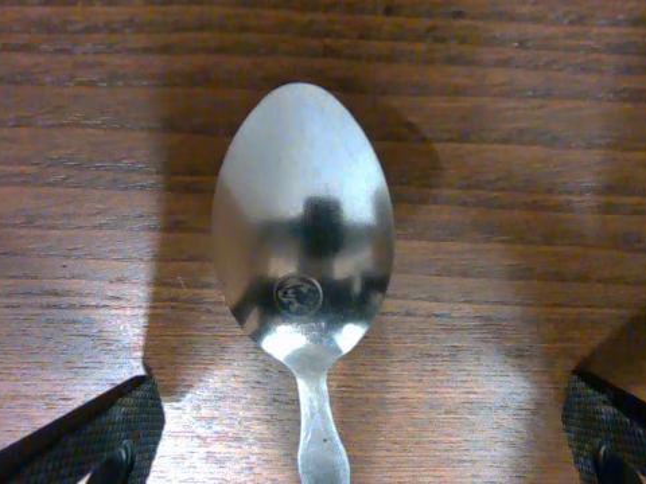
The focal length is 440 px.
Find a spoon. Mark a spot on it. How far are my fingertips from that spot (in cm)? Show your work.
Where the fingertips would meet: pixel (361, 397), depth ≈ 9.5 cm
Spoon: pixel (303, 219), depth ≈ 6.5 cm
Ahead = object depth - fingertip depth = 6.5 - 9.5 = -3.0 cm
Right of the fingertips ≈ -0.8 cm
Down from the fingertips ≈ -3.7 cm
Straight-line distance = √(ahead² + right² + down²) = √((-3.0)² + (-0.8)² + (-3.7)²) = 4.8 cm
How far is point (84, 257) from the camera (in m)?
0.082
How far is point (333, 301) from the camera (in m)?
0.067
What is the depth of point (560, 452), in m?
0.109
